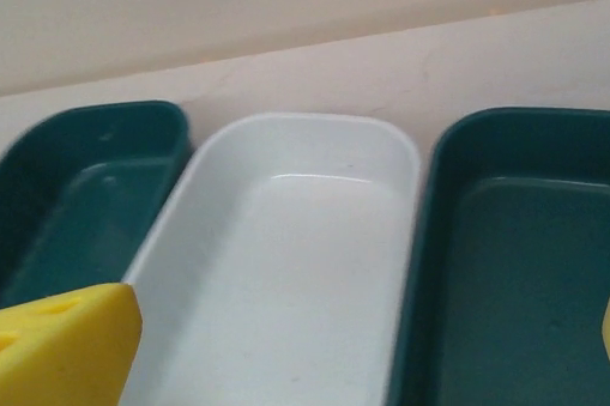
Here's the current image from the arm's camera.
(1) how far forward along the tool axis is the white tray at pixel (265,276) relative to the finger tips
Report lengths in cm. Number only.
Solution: 18.8
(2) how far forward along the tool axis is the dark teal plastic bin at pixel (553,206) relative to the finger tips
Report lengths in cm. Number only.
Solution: 21.0
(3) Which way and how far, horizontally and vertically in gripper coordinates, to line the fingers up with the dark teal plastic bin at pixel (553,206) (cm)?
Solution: right 13.0; down 12.0
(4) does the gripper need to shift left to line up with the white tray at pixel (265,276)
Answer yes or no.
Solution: yes
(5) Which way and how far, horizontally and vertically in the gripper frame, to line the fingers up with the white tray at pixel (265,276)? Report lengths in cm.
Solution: left 7.5; down 16.5
